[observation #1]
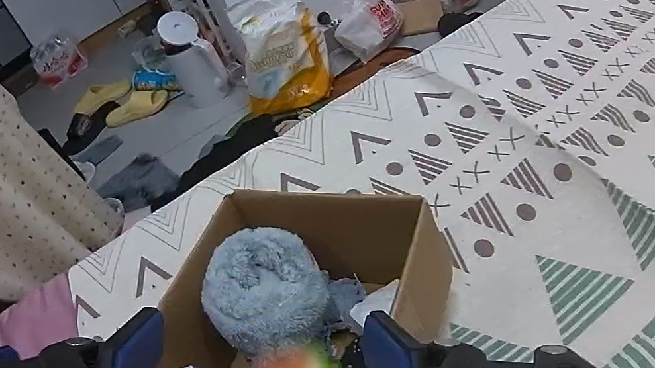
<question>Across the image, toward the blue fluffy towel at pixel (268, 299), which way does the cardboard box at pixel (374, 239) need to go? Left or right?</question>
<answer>left</answer>
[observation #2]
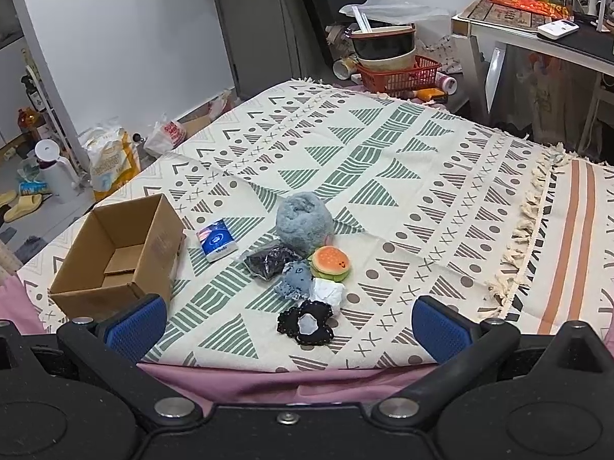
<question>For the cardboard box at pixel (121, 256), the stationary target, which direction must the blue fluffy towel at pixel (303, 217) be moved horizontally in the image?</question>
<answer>left</answer>
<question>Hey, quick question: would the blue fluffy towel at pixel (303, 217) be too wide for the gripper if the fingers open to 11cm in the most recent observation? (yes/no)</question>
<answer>no</answer>
